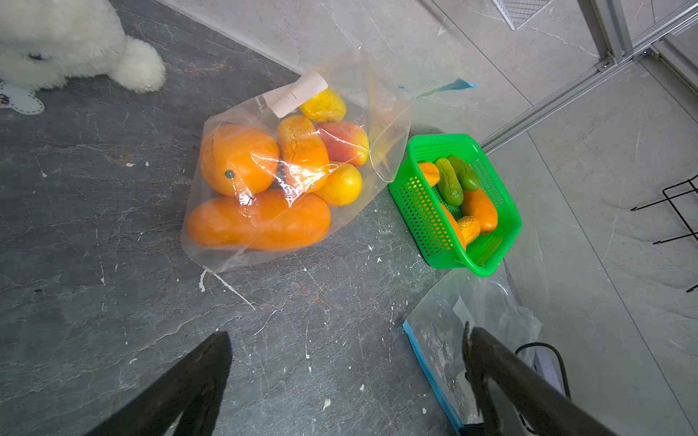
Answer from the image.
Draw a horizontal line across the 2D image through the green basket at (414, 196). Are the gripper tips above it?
No.
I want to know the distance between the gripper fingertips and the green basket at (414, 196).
The gap is 38.0 centimeters.
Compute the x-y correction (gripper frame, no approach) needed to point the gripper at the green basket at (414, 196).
The gripper should go 12.2 centimeters right and 9.5 centimeters down.
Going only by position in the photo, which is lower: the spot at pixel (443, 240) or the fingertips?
The fingertips are lower in the photo.
